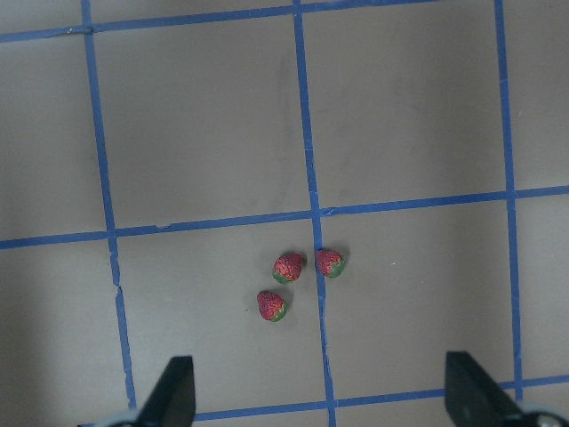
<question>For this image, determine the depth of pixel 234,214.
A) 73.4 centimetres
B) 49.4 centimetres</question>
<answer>B)</answer>
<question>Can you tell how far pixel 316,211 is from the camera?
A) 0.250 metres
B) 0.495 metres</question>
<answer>B)</answer>
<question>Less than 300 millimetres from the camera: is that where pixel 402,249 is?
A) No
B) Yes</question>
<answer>A)</answer>
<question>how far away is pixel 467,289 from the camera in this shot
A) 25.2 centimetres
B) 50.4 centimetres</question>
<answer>B)</answer>
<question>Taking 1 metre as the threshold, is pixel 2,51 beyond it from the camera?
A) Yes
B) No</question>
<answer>B)</answer>
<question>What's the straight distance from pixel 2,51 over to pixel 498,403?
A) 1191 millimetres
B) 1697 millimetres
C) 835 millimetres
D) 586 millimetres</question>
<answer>D)</answer>
